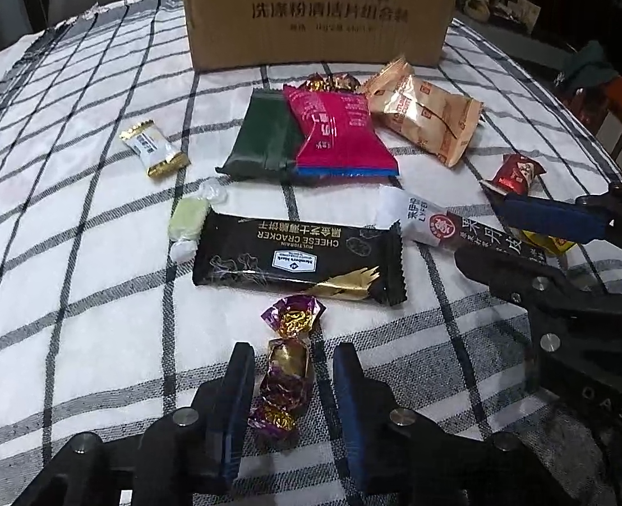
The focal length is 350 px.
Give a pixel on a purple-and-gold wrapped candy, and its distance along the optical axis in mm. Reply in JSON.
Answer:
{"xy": [284, 378], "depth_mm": 112}

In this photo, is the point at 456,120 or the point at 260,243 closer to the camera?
the point at 260,243

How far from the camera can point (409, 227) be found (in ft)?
0.530

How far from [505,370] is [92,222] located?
0.224 meters

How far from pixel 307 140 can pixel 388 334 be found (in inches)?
4.10

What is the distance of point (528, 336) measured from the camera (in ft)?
0.471

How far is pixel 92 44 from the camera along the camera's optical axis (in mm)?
334

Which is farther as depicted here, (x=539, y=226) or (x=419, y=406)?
(x=539, y=226)

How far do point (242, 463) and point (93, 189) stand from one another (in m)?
0.174

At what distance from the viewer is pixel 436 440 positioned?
68 millimetres

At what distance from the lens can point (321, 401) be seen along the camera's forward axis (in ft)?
0.406

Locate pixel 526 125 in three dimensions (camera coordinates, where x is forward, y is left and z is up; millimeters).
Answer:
(257, -198, 118)

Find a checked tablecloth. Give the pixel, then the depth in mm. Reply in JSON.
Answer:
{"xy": [45, 249], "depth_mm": 153}

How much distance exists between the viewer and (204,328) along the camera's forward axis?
0.450 ft

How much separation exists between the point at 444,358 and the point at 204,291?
0.109 metres

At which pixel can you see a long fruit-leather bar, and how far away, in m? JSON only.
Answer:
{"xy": [420, 219], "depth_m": 0.159}

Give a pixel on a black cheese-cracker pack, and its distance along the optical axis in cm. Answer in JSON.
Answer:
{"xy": [297, 259], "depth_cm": 14.9}

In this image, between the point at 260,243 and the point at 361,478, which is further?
the point at 260,243

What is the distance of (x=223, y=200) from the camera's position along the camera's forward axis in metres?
0.177

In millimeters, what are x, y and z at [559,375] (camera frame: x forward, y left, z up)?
(78, -74, -35)

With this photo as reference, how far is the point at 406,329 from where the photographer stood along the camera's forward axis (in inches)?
5.63
